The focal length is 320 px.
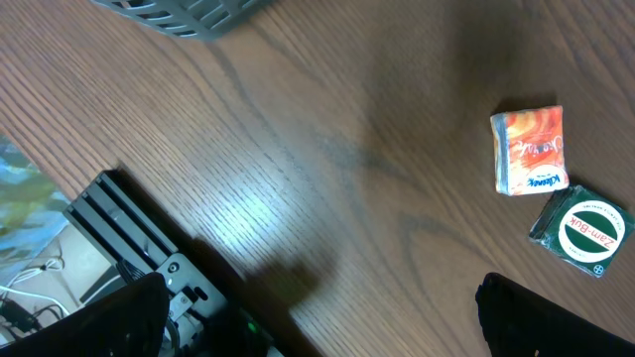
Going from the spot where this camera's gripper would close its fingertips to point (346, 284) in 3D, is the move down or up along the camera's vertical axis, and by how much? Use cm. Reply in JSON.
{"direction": "down", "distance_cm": 7.0}

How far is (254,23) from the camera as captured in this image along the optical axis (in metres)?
0.306

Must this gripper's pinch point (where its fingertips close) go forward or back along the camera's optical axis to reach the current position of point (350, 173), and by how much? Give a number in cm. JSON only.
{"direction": "forward", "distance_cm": 21.7}

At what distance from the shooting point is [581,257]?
0.932 feet

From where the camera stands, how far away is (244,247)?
1.054 ft

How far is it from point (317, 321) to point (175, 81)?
0.277 m

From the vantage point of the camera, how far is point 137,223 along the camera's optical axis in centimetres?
30.7

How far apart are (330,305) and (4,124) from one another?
0.378 m

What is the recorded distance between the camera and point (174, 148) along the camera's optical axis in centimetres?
31.8

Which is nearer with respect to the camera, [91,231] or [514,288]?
[514,288]

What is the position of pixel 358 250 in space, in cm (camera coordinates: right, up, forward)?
(3.8, -7.0, 31.7)

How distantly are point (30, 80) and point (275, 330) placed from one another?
0.352 m

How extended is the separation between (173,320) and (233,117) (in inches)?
7.74

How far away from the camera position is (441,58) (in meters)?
0.301

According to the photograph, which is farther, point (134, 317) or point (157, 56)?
point (157, 56)

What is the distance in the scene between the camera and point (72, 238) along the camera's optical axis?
327mm

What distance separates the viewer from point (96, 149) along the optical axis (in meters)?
0.321

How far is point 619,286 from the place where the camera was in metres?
0.308

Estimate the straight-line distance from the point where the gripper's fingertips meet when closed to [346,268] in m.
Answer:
0.231

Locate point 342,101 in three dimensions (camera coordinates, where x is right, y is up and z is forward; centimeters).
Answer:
(2.2, 7.4, 30.7)

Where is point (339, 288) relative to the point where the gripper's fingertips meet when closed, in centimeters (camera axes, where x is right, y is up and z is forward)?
(2.1, -7.4, 22.5)

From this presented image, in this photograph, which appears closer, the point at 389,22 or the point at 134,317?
the point at 134,317

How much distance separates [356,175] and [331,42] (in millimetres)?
128

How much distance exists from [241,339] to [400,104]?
264 mm

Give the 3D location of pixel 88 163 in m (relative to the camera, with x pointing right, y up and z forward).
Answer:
(-0.233, 0.017, 0.322)
